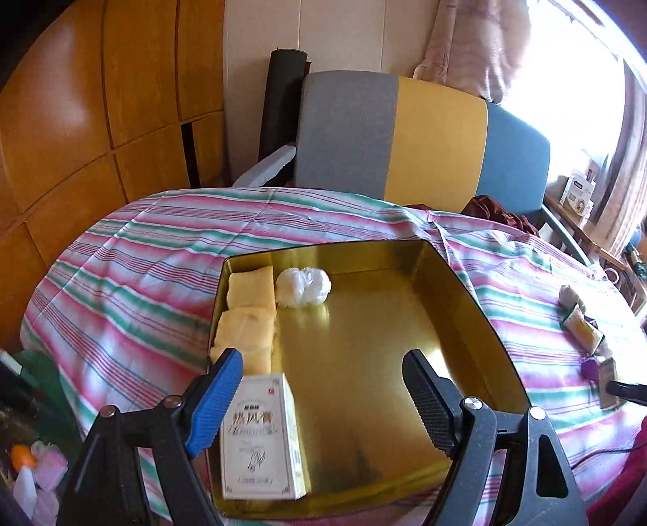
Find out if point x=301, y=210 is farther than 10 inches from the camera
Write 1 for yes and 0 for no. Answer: 1
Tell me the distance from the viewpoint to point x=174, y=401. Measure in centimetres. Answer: about 7.0 centimetres
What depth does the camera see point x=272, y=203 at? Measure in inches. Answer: about 19.1 inches
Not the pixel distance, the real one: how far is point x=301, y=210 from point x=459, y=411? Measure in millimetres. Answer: about 450 millimetres
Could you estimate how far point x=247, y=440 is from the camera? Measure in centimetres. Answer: about 14.1 centimetres
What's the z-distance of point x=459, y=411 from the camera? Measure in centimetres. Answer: about 6.7 centimetres
